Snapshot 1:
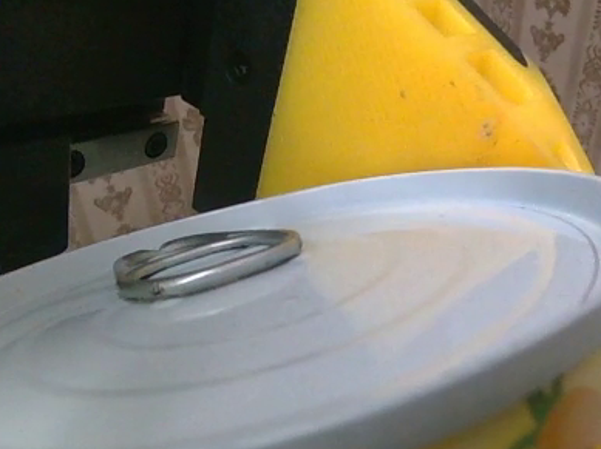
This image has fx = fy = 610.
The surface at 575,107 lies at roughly 28.4 in from the camera.
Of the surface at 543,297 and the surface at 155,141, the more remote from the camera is the surface at 155,141.
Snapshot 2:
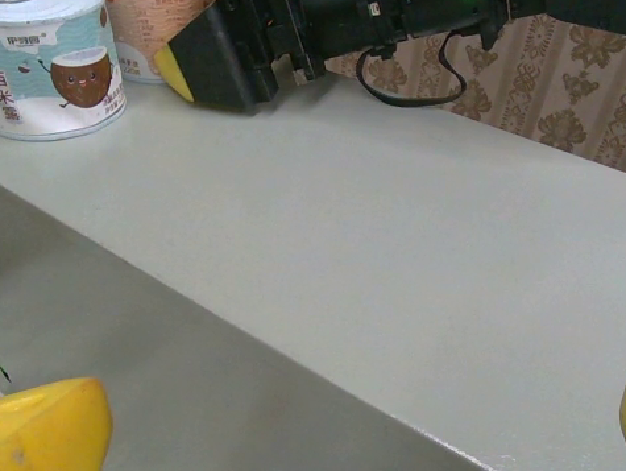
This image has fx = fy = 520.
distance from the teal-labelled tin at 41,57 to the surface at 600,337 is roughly 10.9 in
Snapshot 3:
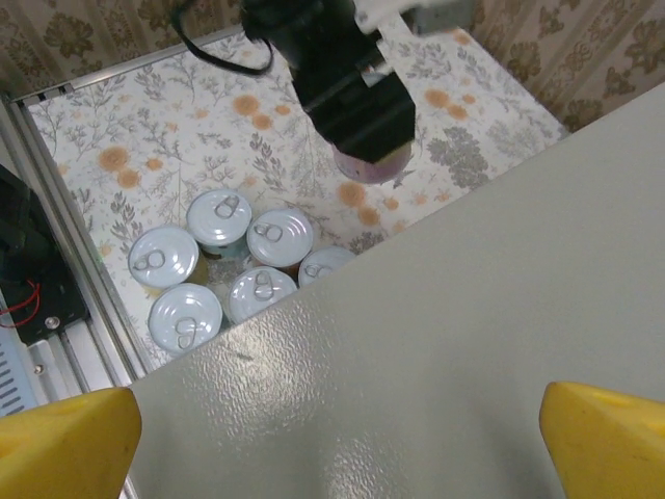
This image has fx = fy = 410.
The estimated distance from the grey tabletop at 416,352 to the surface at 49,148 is 24.2 in.
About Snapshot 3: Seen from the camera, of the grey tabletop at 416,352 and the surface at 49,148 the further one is the surface at 49,148.
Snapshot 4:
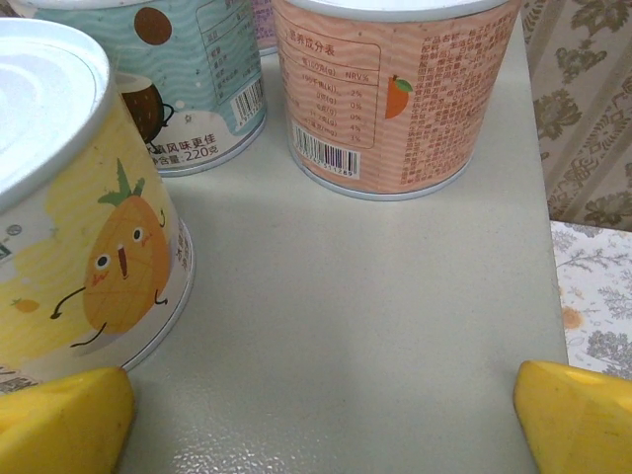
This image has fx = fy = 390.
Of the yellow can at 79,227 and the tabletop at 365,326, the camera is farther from the tabletop.
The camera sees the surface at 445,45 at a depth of 3.7 in.
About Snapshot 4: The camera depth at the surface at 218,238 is 5.0 in.
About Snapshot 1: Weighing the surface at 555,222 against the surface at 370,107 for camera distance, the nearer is the surface at 555,222.
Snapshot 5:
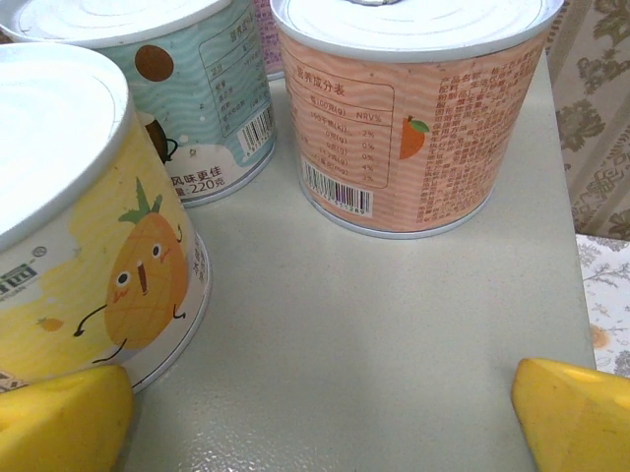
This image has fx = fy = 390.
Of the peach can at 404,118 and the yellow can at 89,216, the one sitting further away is the peach can.
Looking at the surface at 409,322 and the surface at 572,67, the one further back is the surface at 572,67.
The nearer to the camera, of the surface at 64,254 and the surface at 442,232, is the surface at 64,254.
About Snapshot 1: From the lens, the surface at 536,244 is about 2.6 in away.
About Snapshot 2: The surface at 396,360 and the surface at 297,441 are 2.5 in apart.
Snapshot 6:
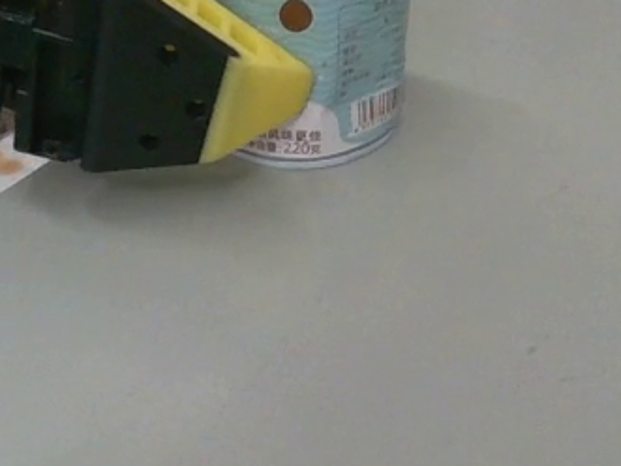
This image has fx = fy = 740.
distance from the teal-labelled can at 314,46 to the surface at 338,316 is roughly 3.2 in
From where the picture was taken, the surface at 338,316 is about 7.8 in away.
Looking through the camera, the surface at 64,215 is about 9.1 in away.
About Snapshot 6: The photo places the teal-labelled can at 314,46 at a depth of 8.7 in.
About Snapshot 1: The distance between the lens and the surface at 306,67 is 3.9 in.
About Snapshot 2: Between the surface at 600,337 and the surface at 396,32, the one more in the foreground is the surface at 600,337.
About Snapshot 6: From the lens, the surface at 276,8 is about 8.4 in away.
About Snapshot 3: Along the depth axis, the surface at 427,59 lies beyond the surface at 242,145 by 4.4 in.
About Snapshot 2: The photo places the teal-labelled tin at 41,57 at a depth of 9.9 in.
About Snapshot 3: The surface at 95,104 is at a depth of 23.1 in.
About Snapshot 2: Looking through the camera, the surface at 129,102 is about 12.3 in away.
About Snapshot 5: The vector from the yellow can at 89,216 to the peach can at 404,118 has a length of 2.7 in.
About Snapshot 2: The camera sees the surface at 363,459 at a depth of 7.6 in.
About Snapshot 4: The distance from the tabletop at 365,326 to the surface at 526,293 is 1.9 in.
